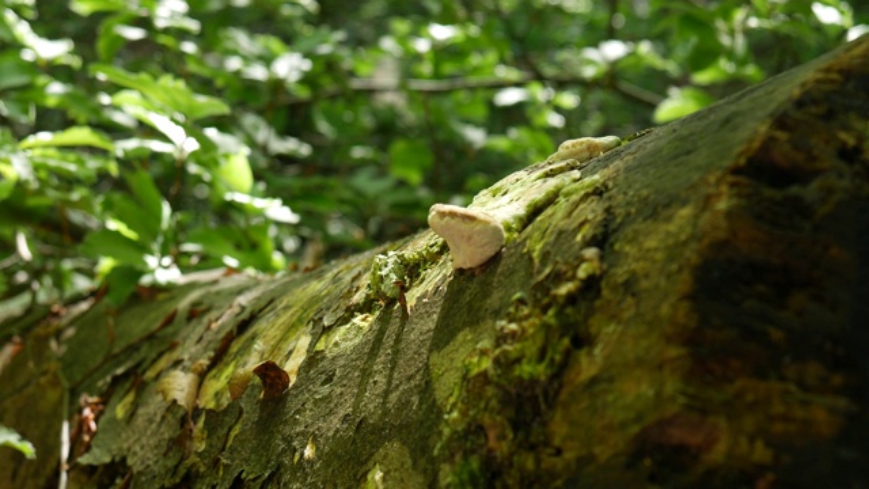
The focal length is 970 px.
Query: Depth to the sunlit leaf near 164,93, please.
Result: 25.9 inches
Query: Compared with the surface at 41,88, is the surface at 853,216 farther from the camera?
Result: no
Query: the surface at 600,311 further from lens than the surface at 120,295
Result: no
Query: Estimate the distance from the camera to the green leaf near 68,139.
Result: 27.9 inches
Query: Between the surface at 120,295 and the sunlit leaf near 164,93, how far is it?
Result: 5.5 inches
